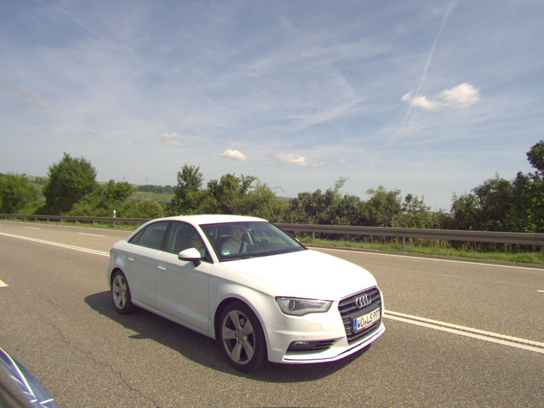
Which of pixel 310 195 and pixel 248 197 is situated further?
pixel 248 197

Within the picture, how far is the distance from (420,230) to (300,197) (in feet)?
22.6

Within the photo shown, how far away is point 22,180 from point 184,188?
4665cm

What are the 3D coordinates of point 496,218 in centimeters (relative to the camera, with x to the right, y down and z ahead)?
(833, 51, 1218)

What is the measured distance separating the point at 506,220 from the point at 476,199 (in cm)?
128

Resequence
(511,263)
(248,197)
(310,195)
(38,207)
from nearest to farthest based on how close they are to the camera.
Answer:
(511,263)
(310,195)
(248,197)
(38,207)

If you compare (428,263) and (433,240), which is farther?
(433,240)

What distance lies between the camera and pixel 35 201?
5853 centimetres

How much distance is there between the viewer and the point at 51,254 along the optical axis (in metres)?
11.9

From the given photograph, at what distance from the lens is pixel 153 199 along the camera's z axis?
31.6m

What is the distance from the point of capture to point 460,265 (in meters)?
8.99

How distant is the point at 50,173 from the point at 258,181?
3228cm

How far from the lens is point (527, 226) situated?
10.9m

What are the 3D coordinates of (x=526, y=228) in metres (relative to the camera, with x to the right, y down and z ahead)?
(8.46, 0.80, 10.87)

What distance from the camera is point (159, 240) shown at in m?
6.15

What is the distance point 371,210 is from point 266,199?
793cm

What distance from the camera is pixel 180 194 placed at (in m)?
27.1

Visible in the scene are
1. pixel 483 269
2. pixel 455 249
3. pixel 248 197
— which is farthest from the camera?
pixel 248 197

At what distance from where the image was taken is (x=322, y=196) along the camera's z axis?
18.1 m

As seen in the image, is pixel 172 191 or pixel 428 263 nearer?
pixel 428 263

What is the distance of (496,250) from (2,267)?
49.7 ft

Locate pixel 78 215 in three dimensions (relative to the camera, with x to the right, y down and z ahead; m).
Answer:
(-21.44, 1.20, 38.66)

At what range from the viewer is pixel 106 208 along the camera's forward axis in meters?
36.0
